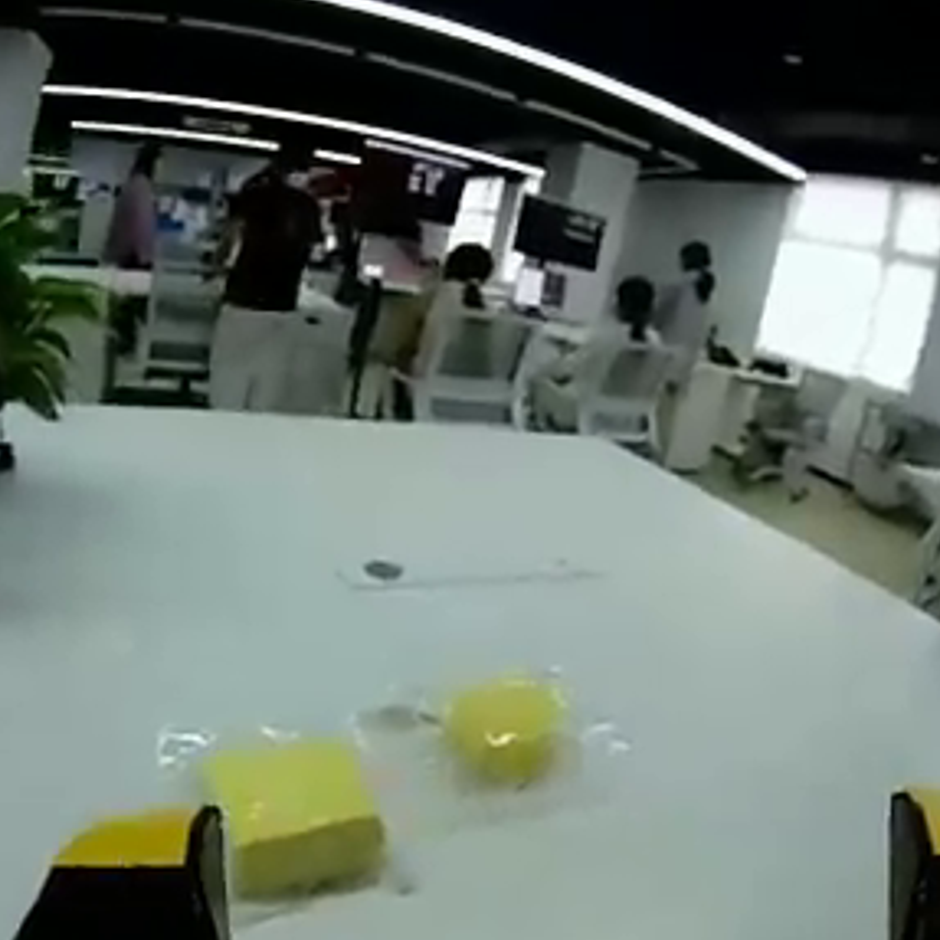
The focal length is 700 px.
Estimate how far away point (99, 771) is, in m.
0.325
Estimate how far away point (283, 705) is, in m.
0.444
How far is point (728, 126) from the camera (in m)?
4.860
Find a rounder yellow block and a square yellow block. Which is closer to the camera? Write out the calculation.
Rounder yellow block: pixel (502, 725), depth: about 43.1 cm
Square yellow block: pixel (299, 813), depth: about 30.6 cm
Compare the depths: 30.6 < 43.1
Answer: square yellow block
